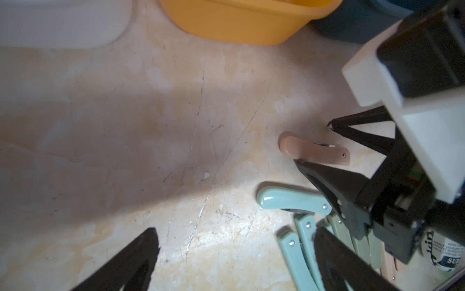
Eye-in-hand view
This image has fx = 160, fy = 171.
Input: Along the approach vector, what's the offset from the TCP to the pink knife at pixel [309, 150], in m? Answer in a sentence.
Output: The pink knife at pixel [309, 150] lies ahead of the gripper tips, along the gripper axis, by 0.103 meters.
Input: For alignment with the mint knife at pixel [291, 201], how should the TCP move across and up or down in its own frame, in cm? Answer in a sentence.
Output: It's 6.4 centimeters to the right and 4.6 centimeters down in the gripper's frame.
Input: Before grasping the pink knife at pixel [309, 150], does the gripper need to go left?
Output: no
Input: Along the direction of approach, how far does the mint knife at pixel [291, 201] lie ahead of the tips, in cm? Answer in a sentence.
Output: In the pointing direction, the distance still to close between the jaws and the mint knife at pixel [291, 201] is 7.1 centimeters.
